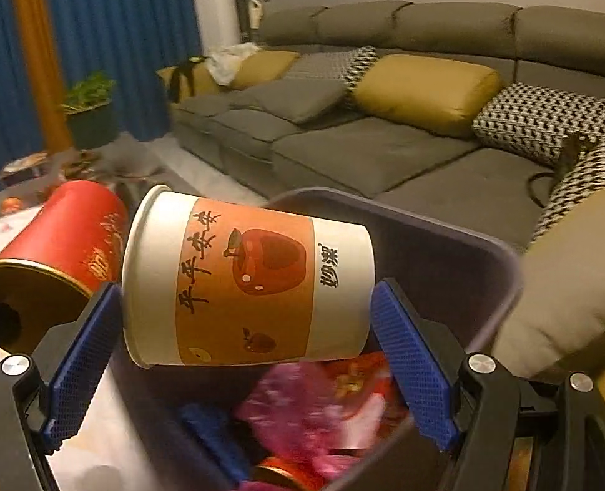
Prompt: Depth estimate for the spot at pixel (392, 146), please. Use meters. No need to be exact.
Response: The depth is 1.32 meters.

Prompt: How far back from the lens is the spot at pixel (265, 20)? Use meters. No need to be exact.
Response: Looks like 2.60 meters.

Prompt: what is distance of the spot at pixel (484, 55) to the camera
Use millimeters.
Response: Roughly 1368 millimeters.

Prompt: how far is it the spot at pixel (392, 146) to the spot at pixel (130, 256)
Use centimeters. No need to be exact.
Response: 132 centimeters

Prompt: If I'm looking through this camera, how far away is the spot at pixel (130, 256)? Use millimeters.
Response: Its depth is about 107 millimeters.

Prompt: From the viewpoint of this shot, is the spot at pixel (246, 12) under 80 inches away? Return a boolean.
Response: False

